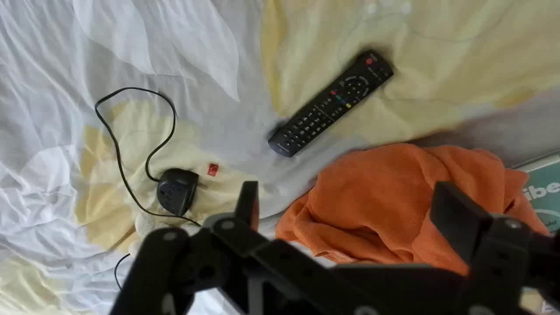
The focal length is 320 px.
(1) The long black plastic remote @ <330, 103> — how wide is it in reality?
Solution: Approx. 4.9 cm.
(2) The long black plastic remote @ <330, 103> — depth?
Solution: Approx. 46.0 cm.
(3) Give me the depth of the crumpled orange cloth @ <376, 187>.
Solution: Approx. 44.8 cm.
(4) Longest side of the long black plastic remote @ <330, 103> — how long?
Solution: Approx. 21.2 cm.
